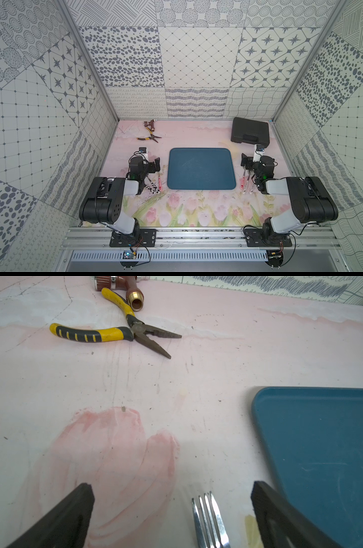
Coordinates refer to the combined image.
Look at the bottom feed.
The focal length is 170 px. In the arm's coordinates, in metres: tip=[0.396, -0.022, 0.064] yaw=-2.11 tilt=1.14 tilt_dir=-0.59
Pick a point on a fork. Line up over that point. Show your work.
Fork: pixel (213, 520)
Spot straight below the gripper: (166, 505)
Error right in the image ~ 0.037 m
Error up in the image ~ -0.009 m
Image right, in the arm's axes = (cos(yaw), sin(yaw)) = (cos(-2.11), sin(-2.11)) = (-0.513, -0.858)
Image up, in the arm's axes = (-sin(yaw), cos(yaw)) = (0.858, -0.513)
Move = error right * image right + error up * image up = 0.037 * (-0.513, -0.858) + (-0.009) * (0.858, -0.513) = (-0.027, -0.027) m
Target = tip + move = (0.396, -0.022) + (-0.027, -0.027) = (0.369, -0.049) m
Distance to move = sqrt((-0.027)**2 + (-0.027)**2) = 0.038 m
Lined up to begin with (within 0.02 m)? 0.038 >= 0.02, so no
